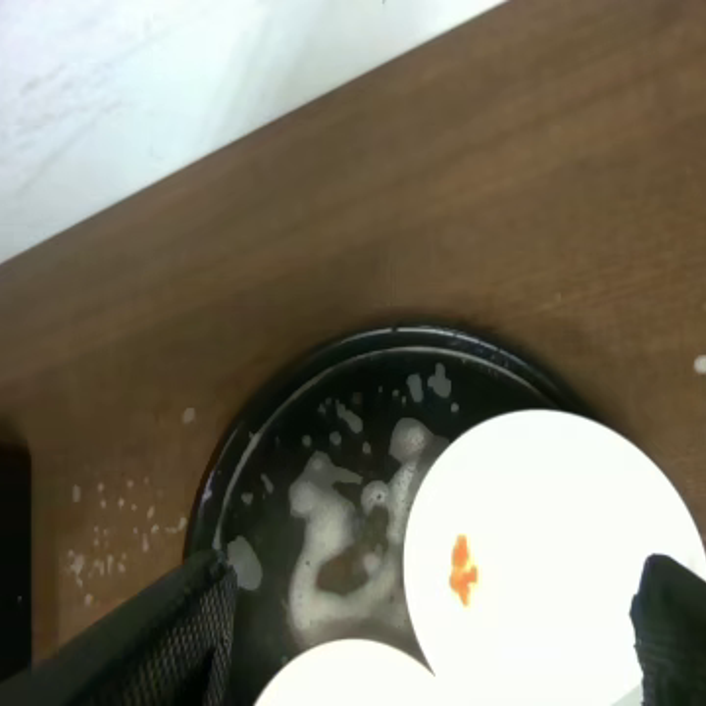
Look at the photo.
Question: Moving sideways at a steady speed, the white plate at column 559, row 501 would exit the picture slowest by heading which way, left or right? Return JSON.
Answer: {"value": "left"}

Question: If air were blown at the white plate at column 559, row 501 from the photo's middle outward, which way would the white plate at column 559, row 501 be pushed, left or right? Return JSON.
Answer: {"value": "right"}

